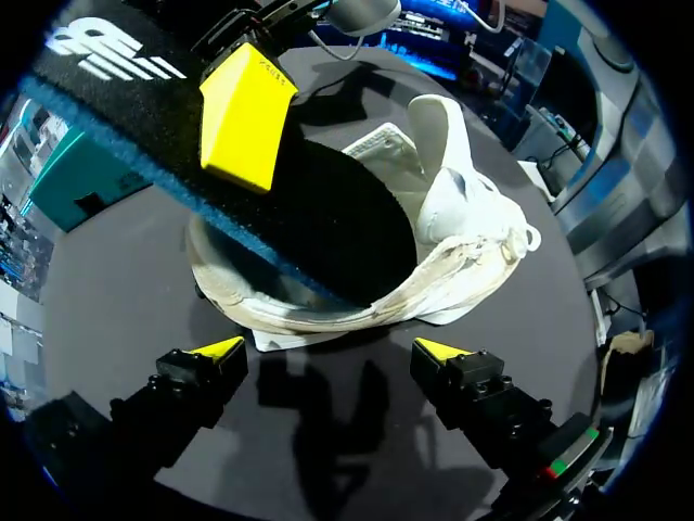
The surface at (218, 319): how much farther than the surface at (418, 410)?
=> 2.4 centimetres
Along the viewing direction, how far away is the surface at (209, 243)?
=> 8.3 centimetres
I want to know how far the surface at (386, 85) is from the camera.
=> 38.7 centimetres
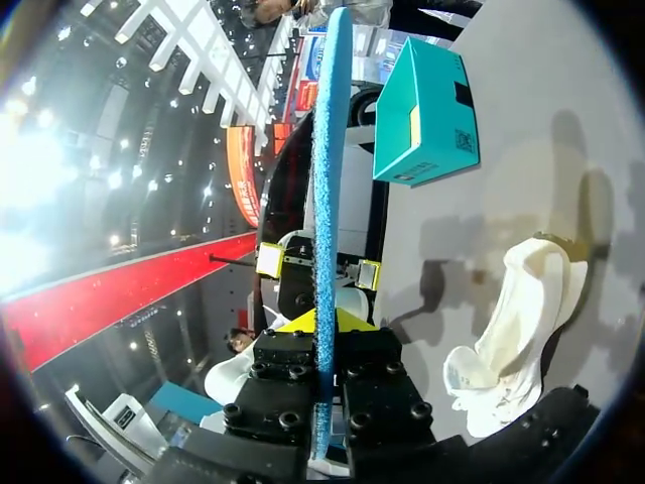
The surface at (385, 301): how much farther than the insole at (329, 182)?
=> 77.3 centimetres
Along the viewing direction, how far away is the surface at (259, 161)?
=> 590.5 centimetres
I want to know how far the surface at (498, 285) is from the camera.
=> 25.8 centimetres
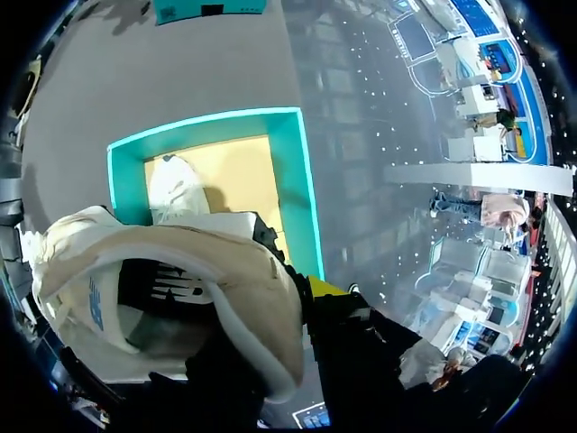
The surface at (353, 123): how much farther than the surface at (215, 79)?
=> 14.0 centimetres
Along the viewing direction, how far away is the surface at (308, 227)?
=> 30.9 centimetres
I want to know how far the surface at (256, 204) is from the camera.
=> 39.0 centimetres
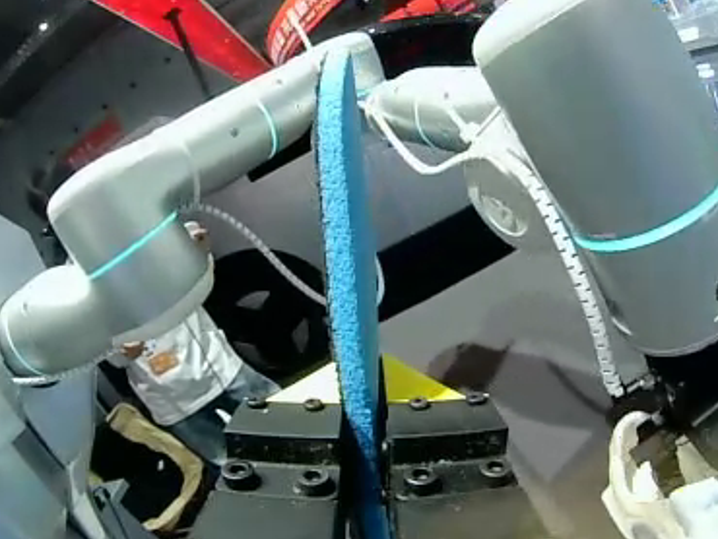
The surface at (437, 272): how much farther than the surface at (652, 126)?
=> 272.1 centimetres
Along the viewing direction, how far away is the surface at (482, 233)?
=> 275.6 centimetres
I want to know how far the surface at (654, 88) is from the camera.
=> 11.0 centimetres
